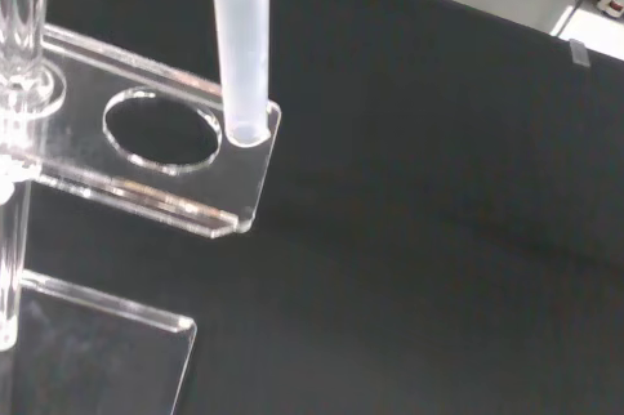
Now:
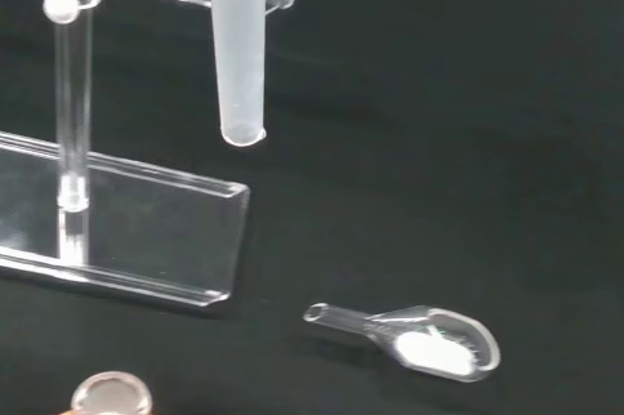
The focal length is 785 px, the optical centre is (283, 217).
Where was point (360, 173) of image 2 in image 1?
[317, 306]
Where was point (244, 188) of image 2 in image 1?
[192, 324]
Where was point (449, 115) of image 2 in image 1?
[417, 238]
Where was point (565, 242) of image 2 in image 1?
[521, 402]
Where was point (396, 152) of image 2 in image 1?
[357, 282]
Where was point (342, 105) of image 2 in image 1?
[307, 220]
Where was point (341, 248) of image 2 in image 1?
[286, 401]
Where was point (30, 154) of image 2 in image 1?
out of view
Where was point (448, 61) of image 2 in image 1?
[422, 171]
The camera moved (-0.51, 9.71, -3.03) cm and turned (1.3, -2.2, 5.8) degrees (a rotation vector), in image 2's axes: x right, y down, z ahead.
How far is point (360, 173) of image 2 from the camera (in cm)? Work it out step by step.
In image 1: (317, 306)
Lens distortion: small
Corrected for the turn = (317, 306) rotated by (-1.3, 2.2, -5.8) degrees = (357, 319)
Disparity in y = 319 - 173 = 146 px
Pixels from centre = 319 - 217 = 102 px
Depth = (focal length * move down - pixels from centre * move ahead) / disparity = (785 * 9.71 - 102 * (-3.03)) / 146 = (7622.35 - (-309.06)) / 146 = 7931.41 / 146 = 54.3 cm
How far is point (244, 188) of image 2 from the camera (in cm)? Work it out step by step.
In image 1: (192, 324)
Lens distortion: small
Corrected for the turn = (192, 324) rotated by (-1.3, 2.2, -5.8) degrees = (234, 349)
Disparity in y = 349 - 188 = 161 px
Pixels from centre = 349 - 217 = 132 px
Depth = (focal length * move down - pixels from centre * move ahead) / disparity = (785 * 9.71 - 132 * (-3.03)) / 161 = (7622.35 - (-399.96)) / 161 = 8022.31 / 161 = 49.8 cm
